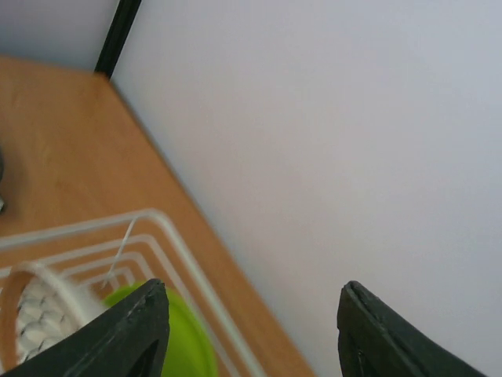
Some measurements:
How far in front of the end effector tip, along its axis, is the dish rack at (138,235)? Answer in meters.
0.299 m
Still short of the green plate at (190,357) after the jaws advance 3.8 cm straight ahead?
yes
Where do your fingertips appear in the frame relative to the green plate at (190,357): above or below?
above
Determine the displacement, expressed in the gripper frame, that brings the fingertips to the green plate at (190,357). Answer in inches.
left 2.1 in; down 6.7 in; forward 3.5 in
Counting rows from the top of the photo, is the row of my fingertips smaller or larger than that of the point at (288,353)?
smaller
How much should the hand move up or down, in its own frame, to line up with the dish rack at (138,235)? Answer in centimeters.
down 20.2 cm
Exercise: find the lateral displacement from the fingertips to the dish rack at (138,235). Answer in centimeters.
left 17.3 cm
